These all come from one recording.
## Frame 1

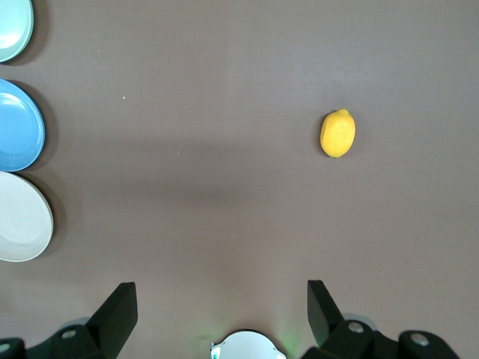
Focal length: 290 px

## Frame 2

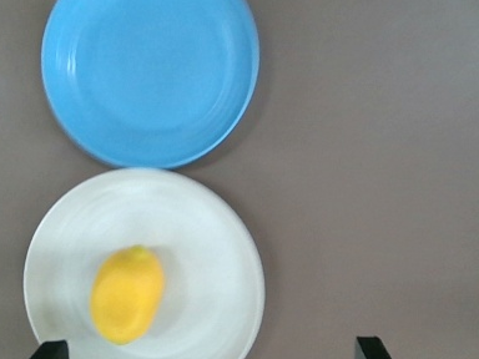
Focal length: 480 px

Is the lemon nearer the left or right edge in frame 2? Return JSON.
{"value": "left"}
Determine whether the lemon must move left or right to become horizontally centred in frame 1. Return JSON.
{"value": "left"}
